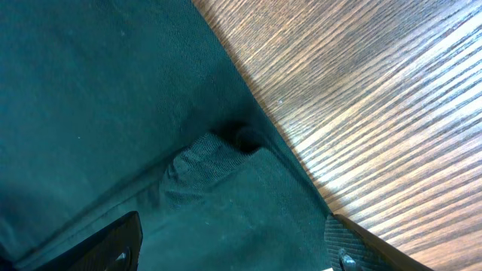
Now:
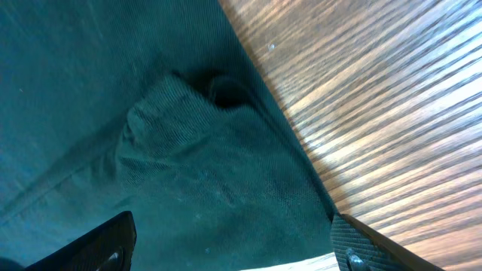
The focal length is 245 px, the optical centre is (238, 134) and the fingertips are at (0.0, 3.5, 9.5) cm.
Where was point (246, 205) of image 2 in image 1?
[264, 226]
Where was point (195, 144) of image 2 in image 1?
[224, 178]
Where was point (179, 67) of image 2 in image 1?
[209, 118]
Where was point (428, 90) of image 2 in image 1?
[402, 131]
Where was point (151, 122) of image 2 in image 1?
[193, 164]
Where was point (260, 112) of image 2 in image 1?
[273, 151]
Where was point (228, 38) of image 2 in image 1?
[246, 97]
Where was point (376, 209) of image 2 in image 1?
[375, 226]
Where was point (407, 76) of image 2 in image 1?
[385, 121]
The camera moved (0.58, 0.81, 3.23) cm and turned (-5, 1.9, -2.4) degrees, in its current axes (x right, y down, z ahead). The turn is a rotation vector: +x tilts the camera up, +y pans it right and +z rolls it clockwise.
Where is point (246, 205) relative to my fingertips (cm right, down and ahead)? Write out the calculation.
In image 1: (264, 226)
Lens distortion: small
With the camera's turn undone = (264, 226) rotated by (5, -1.9, 2.4) degrees = (252, 203)
Disparity in x = 252 − 246 = 6 px, too small to triangulate
Depth ≈ 14.4 cm
Right of the camera = (x − centre x) × depth / focal length = (246 − 238) × 14.4 / 245 = 0.5 cm
Down from the camera = (y − centre y) × depth / focal length = (205 − 134) × 14.4 / 245 = 4.2 cm
From the fingertips = (right, down, depth) − fingertips = (0.5, 4.2, 14.4) − (0.0, 3.5, 9.5) = (0.5, 0.7, 4.9) cm
Between the fingers? no
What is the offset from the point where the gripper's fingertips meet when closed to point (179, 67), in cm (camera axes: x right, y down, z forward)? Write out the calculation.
In image 1: (209, 118)
Lens distortion: small
With the camera's turn undone = (209, 118) rotated by (5, -1.9, 2.4) degrees = (202, 95)
Disparity in y = 95 − 67 = 28 px
Pixels from centre = 95 − 134 = -39 px
Depth = (focal length × move down − pixels from centre × move ahead) / disparity = (245 × 0.81 − (-39) × 3.23) / 28 = (198.45 − (-125.97)) / 28 = 324.42 / 28 = 11.6 cm
Right of the camera = (x − centre x) × depth / focal length = (179 − 238) × 11.6 / 245 = -2.8 cm
Down from the camera = (y − centre y) × depth / focal length = (67 − 134) × 11.6 / 245 = -3.2 cm
From the fingertips = (right, down, depth) − fingertips = (-2.8, -3.2, 11.6) − (0.0, 3.5, 9.5) = (-2.8, -6.7, 2.1) cm
Between the fingers? no
